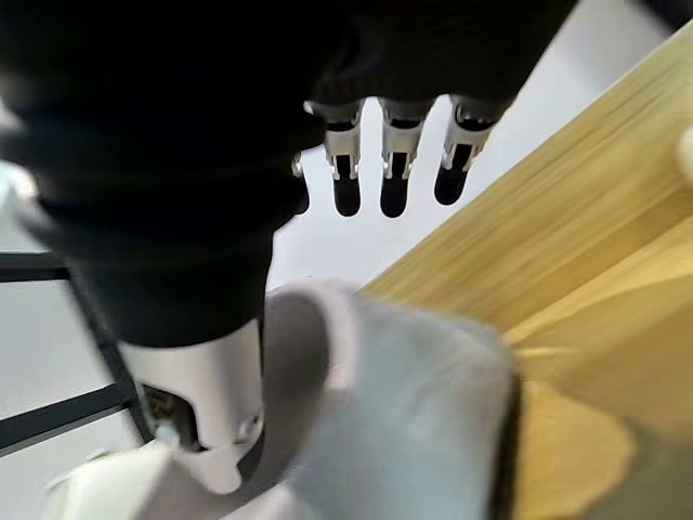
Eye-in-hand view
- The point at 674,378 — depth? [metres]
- 0.091 m
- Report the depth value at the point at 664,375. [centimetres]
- 9.3 cm
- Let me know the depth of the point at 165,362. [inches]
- 2.6 in
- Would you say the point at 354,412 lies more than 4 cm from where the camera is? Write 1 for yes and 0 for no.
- 1
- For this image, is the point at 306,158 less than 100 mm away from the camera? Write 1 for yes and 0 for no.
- 0
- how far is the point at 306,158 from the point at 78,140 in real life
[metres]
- 0.293 m
